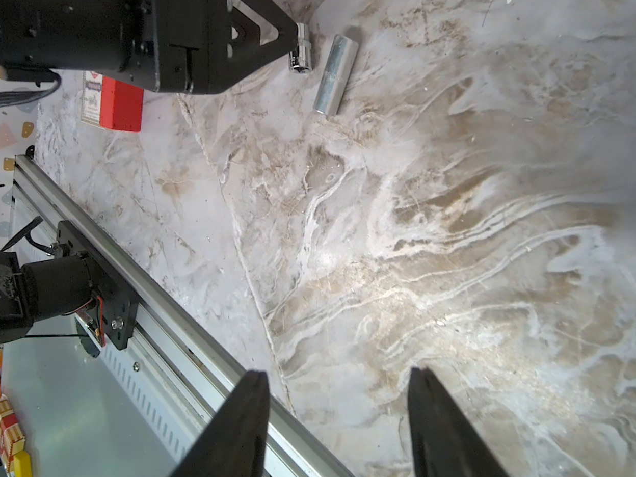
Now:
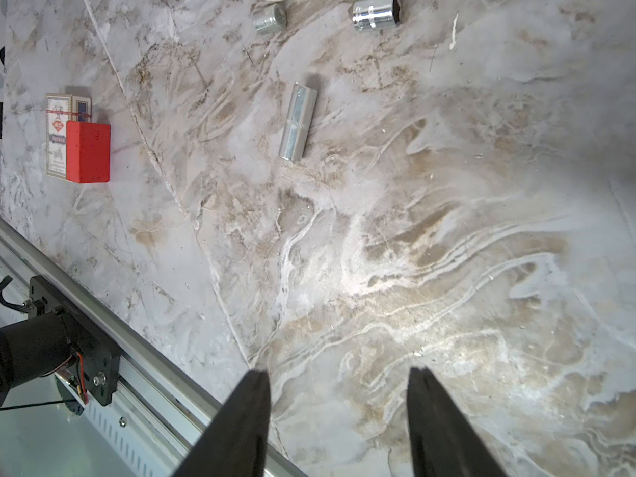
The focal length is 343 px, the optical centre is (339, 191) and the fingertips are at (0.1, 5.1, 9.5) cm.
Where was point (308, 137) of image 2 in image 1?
[345, 93]
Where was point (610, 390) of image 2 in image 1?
out of view
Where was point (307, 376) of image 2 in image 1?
[322, 337]
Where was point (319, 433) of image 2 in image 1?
[329, 394]
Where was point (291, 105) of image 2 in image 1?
[330, 57]
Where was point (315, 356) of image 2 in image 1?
[332, 317]
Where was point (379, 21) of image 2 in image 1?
out of view
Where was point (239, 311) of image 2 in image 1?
[258, 267]
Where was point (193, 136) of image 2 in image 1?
[226, 89]
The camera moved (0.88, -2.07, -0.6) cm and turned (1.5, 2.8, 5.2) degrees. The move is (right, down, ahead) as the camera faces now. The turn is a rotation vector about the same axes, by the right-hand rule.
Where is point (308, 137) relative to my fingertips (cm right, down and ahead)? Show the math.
In image 1: (345, 93)
Lens distortion: small, but non-square pixels can throw off triangulation
Estimated depth: about 24.6 cm
Right of the camera: about -2.2 cm
Down from the camera: about -3.6 cm
Offset = (right, down, depth) - fingertips = (-2.2, -3.6, 24.6) - (0.1, 5.1, 9.5) = (-2.3, -8.7, 15.1) cm
Between the fingers? no
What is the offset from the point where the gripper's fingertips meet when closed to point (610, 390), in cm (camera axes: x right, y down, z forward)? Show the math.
In image 1: out of view, so can't triangulate
Estimated depth: about 16.9 cm
Right of the camera: about 13.4 cm
Down from the camera: about 9.1 cm
Offset = (right, down, depth) - fingertips = (13.4, 9.1, 16.9) - (0.1, 5.1, 9.5) = (13.3, 4.0, 7.4) cm
Between the fingers? no
